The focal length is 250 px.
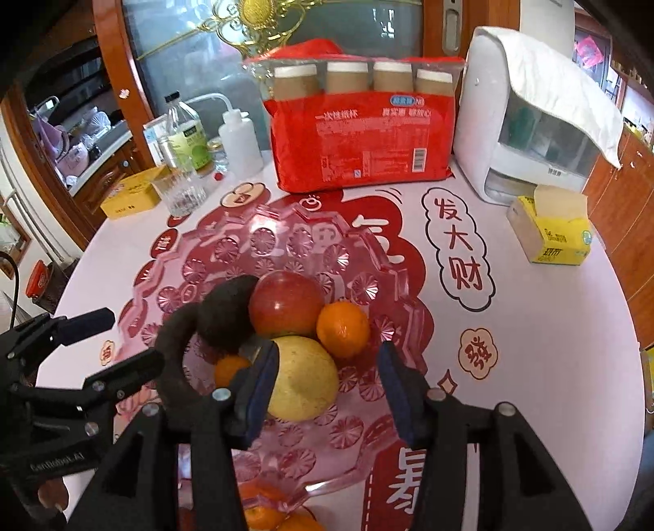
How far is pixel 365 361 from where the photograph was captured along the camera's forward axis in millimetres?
194

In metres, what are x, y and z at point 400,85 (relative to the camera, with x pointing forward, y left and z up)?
(0.248, -0.097, 0.264)

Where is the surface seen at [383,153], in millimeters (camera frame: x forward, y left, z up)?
(320, -80, 184)

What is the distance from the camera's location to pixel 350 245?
0.23m

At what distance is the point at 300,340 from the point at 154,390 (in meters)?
0.20

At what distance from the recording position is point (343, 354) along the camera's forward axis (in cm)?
18.2

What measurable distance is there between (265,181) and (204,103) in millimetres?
262

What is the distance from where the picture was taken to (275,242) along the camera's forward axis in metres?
0.26

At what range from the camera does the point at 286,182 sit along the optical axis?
13.95 inches

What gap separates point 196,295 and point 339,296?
0.512ft

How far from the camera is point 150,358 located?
108 millimetres

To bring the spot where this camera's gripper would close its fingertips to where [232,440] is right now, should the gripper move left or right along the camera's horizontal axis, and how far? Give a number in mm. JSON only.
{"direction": "left", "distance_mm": 30}

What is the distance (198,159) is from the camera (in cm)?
40.7

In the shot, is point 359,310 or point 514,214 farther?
point 514,214

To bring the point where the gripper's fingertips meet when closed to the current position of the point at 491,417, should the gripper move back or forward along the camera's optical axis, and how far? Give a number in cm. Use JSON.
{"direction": "back", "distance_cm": 7.1}

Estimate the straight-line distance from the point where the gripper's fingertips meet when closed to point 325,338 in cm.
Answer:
5.6

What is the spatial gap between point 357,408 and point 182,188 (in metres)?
0.40

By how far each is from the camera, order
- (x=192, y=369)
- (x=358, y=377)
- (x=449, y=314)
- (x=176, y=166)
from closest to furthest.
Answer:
1. (x=358, y=377)
2. (x=192, y=369)
3. (x=449, y=314)
4. (x=176, y=166)

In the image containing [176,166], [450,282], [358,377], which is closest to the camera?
[358,377]

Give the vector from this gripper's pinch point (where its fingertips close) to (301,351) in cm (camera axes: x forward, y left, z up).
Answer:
(3.7, 1.9, -1.2)

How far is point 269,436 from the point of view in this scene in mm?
171

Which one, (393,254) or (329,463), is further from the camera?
(393,254)

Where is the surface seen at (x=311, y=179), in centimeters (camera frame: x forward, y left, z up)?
(34.2, 2.4, 14.9)

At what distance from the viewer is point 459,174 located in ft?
1.26

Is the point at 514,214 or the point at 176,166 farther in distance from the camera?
the point at 176,166

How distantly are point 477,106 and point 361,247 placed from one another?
0.991ft
